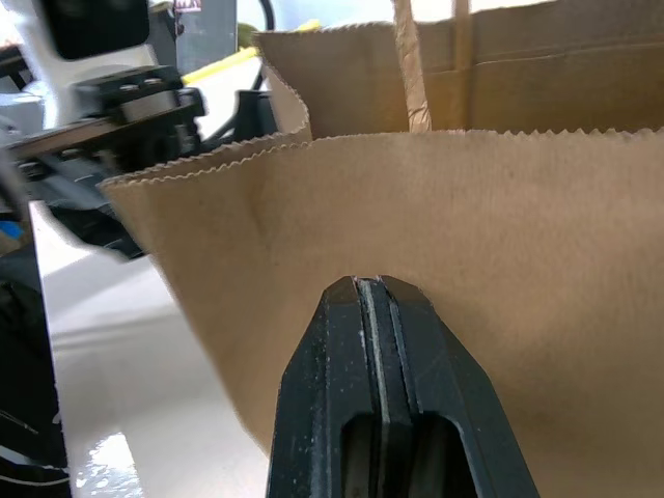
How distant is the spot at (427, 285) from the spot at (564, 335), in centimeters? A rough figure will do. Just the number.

3

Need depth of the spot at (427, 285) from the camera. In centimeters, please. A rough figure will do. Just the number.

9

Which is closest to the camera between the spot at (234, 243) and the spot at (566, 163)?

spot at (566, 163)

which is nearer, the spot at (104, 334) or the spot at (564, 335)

spot at (564, 335)

